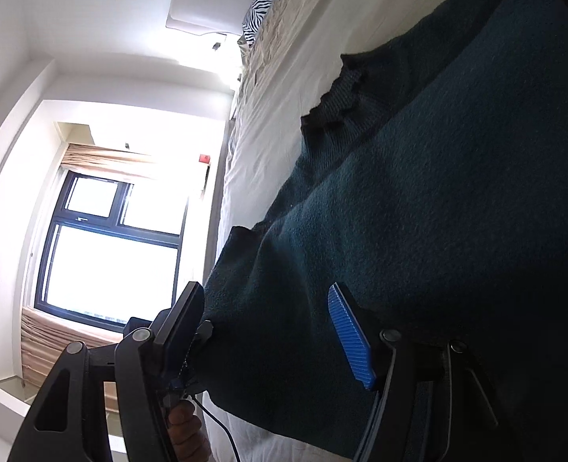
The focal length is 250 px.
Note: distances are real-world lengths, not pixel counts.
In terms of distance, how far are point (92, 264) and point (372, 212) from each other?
8.636ft

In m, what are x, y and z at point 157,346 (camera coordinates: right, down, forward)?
(-0.040, 0.038, 0.066)

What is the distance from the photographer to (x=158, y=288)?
7.070 ft

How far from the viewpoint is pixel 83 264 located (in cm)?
183.3

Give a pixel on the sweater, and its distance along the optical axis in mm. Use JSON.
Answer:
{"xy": [431, 214], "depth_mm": 98}

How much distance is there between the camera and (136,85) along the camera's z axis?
1524mm

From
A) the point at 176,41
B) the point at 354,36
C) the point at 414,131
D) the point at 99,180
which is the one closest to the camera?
the point at 414,131

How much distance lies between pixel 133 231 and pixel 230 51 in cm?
188.6

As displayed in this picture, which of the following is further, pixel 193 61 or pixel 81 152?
pixel 81 152

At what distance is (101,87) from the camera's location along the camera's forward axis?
1.376m

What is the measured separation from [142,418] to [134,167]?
2633mm

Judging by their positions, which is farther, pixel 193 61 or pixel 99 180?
pixel 99 180

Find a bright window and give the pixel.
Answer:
(113, 245)

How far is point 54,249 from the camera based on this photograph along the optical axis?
170.0cm

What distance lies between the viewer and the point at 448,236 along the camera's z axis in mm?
89

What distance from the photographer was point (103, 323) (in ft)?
5.792

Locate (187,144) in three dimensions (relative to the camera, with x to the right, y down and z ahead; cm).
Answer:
(-87.9, -79.7, 204.9)

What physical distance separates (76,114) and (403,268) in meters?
2.501

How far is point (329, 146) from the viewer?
190mm
